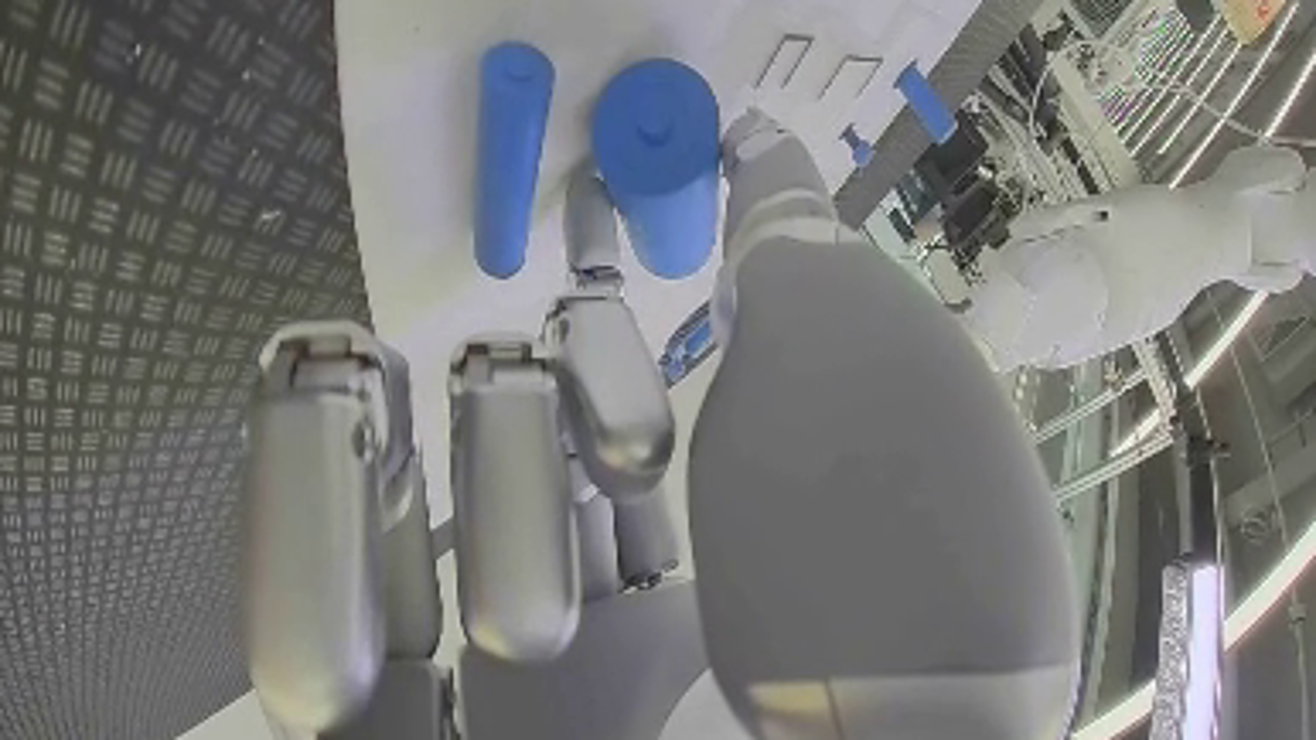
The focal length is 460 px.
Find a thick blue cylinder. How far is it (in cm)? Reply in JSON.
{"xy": [519, 83], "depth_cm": 7.8}
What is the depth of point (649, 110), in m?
0.114
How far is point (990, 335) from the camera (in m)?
0.332
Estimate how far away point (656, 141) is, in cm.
11.4
